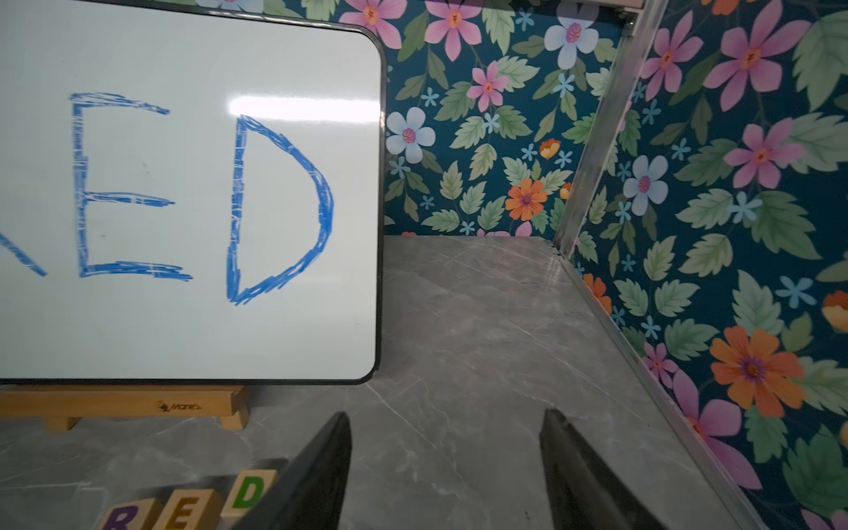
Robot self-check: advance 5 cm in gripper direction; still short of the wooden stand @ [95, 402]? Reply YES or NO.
YES.
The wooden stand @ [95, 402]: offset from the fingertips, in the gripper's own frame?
Move the gripper 29.4 cm left, 12.9 cm down and 11.2 cm forward.
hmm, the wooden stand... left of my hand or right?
Confirmed: left.
